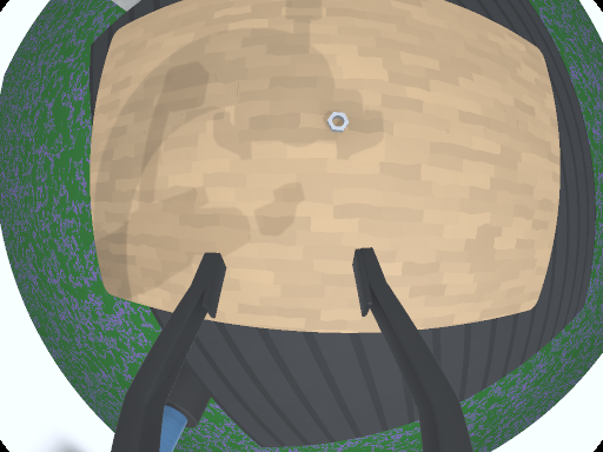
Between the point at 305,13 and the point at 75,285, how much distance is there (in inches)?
82.86

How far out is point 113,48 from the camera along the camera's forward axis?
0.18 meters

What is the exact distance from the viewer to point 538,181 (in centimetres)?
17.4

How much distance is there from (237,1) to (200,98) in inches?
5.18

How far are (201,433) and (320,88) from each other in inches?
97.32

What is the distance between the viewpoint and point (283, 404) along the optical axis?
0.841 feet

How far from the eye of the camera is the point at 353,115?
184 mm

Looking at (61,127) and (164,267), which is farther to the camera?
(61,127)

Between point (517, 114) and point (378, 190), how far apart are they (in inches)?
8.48

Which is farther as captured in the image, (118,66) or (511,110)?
(118,66)

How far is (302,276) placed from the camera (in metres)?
0.21

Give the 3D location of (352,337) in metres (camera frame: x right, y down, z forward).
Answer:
(0.056, 0.121, 0.226)

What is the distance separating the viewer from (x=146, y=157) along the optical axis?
0.20 metres

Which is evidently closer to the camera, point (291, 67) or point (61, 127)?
point (291, 67)

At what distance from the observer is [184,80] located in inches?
7.32

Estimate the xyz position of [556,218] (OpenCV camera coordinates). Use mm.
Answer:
(358, -11, 178)

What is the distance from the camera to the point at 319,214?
20.3 cm
